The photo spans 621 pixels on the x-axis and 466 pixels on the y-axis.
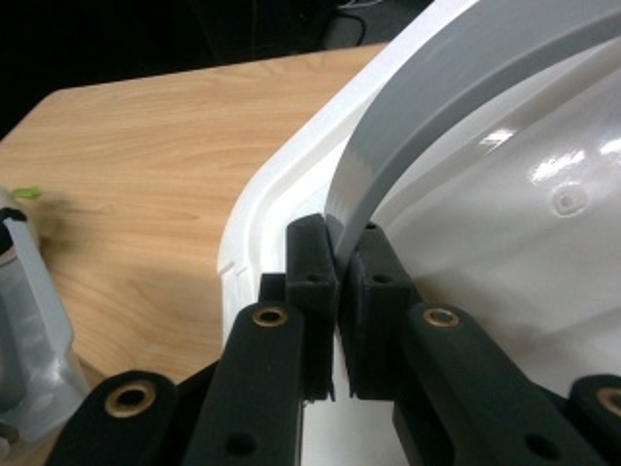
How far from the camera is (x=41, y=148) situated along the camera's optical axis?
476 millimetres

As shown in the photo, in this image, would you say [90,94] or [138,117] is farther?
[90,94]

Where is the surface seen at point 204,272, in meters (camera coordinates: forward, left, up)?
(0.258, 0.066, -0.025)

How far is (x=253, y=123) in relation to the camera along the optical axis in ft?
1.116

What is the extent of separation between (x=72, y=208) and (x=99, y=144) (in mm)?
91

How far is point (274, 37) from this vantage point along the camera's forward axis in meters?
1.453

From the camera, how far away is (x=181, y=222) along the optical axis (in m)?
0.296

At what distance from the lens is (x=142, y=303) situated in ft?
0.855

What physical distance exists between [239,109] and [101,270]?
17.4 centimetres

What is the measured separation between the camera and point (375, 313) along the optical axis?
3.00 inches

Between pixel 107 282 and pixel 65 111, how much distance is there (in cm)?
34.6

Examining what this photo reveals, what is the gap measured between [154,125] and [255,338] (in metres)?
0.387

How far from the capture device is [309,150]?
149mm

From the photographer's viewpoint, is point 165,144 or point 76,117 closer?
point 165,144

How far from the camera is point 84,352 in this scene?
25.3 cm

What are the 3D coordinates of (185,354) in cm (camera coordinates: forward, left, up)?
(22.7, 6.8, -6.6)

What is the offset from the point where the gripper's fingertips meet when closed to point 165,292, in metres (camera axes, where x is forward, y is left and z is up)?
(0.147, 0.093, -0.031)

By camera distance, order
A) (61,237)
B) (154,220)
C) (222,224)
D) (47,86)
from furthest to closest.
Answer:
(47,86)
(61,237)
(154,220)
(222,224)

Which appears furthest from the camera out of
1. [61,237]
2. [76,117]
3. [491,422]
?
[76,117]

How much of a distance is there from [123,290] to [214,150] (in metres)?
0.131

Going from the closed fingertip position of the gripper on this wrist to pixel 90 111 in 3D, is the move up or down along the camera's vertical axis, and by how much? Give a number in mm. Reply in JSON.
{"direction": "up", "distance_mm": 151}

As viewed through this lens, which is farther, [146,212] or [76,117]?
[76,117]

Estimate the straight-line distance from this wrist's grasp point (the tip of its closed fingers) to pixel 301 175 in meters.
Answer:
0.049

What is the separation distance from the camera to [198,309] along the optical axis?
9.53 inches

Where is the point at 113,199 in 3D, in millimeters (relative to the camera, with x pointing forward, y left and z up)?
(348, 167, 29)

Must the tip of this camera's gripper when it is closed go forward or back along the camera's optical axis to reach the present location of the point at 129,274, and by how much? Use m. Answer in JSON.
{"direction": "forward", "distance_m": 0.170}

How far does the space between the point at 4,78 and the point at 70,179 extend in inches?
26.88
